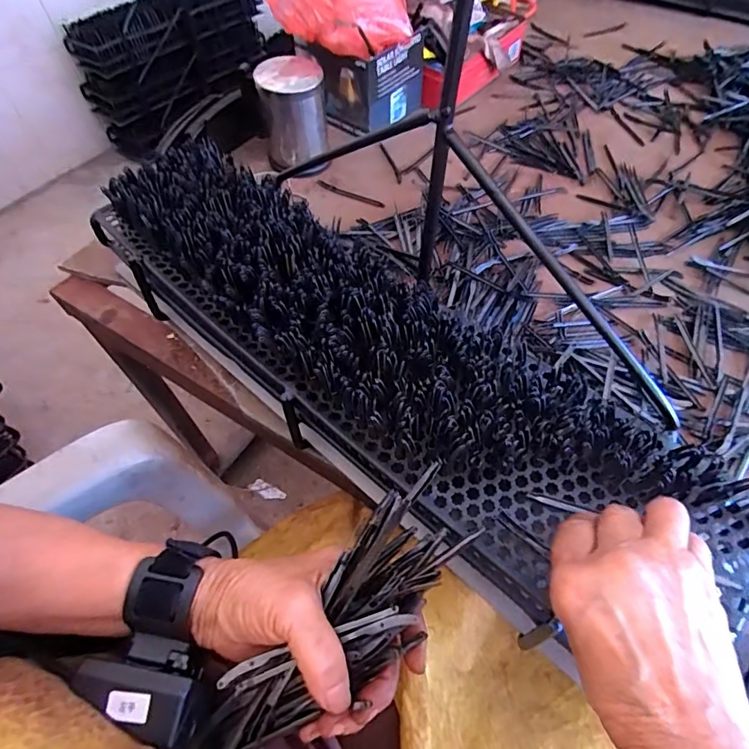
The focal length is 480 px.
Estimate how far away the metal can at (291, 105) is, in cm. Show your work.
Opposite edges: (283, 55), (304, 163)
True span ~ 13.9 cm
Apparent span = sqrt((304 - 283)**2 + (163 - 55)**2) = 110 px
Distance from the camera = focal length * true span / apparent span = 480 * 13.9 / 110 = 60.7 cm
